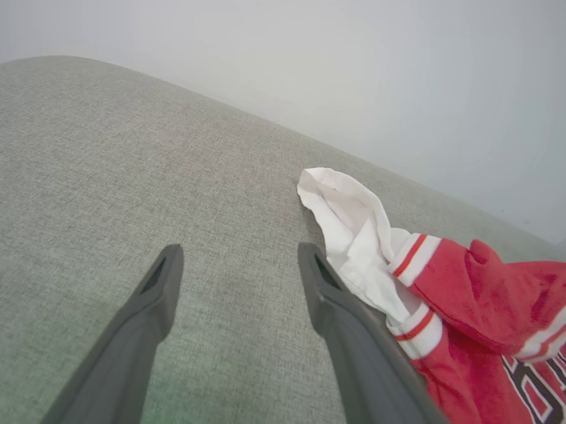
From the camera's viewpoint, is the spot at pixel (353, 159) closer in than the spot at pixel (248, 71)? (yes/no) Yes.
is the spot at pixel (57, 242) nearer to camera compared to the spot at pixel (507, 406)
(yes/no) Yes.
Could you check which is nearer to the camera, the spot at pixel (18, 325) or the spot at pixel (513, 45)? The spot at pixel (18, 325).
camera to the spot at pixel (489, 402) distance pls 0.161 metres.
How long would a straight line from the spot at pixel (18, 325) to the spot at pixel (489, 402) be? 0.233 metres.
